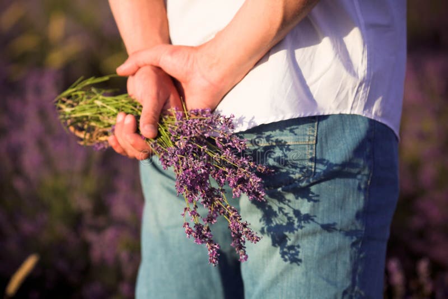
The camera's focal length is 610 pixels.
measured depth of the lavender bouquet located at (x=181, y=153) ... 88 centimetres.
